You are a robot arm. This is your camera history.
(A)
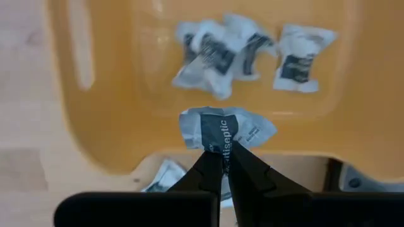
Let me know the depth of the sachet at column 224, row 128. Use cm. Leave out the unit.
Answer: 10.4
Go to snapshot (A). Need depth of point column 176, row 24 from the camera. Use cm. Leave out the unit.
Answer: 16.4
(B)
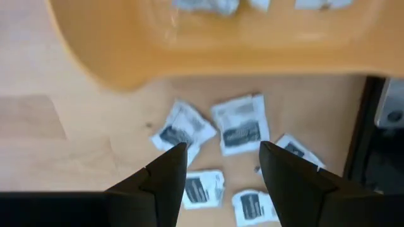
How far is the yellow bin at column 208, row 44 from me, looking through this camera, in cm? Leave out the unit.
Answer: 16.6
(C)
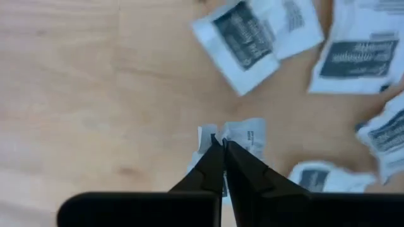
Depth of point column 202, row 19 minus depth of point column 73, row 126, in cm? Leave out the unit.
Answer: -3.9
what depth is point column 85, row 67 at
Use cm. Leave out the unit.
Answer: 12.9
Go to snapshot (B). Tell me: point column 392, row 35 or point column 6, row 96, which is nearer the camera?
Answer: point column 392, row 35
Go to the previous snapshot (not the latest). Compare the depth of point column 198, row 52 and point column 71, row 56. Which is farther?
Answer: point column 198, row 52
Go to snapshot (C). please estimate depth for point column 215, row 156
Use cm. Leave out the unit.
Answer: 8.4
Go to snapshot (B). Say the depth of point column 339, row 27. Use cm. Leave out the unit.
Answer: 15.4
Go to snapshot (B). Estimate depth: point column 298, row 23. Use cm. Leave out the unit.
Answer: 15.6
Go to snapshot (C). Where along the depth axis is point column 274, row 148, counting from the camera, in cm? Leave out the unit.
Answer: 14.0
